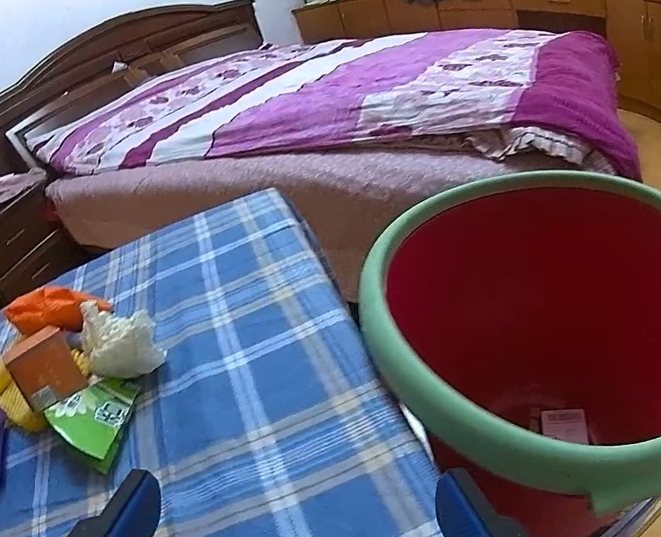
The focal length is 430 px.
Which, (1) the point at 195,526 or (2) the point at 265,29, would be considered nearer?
(1) the point at 195,526

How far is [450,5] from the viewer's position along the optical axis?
2481mm

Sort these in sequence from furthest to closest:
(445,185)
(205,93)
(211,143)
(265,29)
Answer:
(265,29)
(205,93)
(211,143)
(445,185)

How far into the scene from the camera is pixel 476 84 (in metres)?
0.87

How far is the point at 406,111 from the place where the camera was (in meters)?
0.73

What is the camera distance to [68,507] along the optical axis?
18.9cm

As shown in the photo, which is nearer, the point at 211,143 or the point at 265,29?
the point at 211,143

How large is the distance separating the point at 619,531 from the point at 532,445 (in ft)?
0.95

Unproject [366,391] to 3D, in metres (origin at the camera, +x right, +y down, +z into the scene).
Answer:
(0.019, 0.064, 0.220)

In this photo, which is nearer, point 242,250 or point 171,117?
point 242,250

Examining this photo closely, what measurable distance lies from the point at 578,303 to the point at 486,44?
1.37 m

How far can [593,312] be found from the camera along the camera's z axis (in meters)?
0.33

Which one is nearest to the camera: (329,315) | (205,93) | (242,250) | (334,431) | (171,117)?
(334,431)

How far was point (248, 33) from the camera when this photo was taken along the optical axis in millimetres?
2655

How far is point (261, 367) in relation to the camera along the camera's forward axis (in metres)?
0.25

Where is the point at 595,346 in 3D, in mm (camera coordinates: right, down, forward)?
(251, 59, 347)

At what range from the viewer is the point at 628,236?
10.92 inches

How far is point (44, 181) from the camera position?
1532mm

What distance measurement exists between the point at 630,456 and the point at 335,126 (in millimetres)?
776

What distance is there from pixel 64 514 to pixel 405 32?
3.25 metres

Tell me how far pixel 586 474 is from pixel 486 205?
0.733 feet

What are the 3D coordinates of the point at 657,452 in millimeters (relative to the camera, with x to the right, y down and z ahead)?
(143, 67, 133)

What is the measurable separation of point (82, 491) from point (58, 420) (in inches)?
1.77
